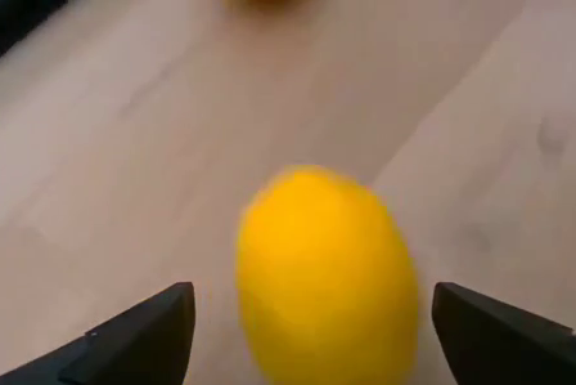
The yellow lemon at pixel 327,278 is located 0.020 m from the end effector's fingertips.
